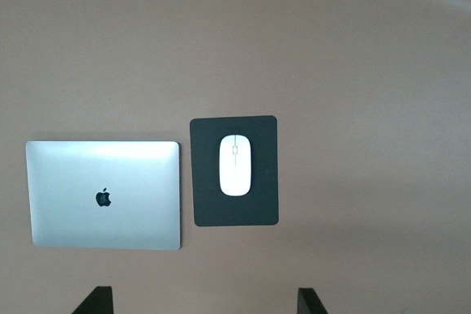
I'm trying to figure out which is smaller in real life, the mouse at [235, 145] or the silver laptop at [102, 194]. Which is it?
The mouse
If the mouse at [235, 145] stays put, which way does the silver laptop at [102, 194] go to reach it, right or left?
Right
Toward the mouse at [235, 145], does the silver laptop at [102, 194] need to move up or down in the image?
Up
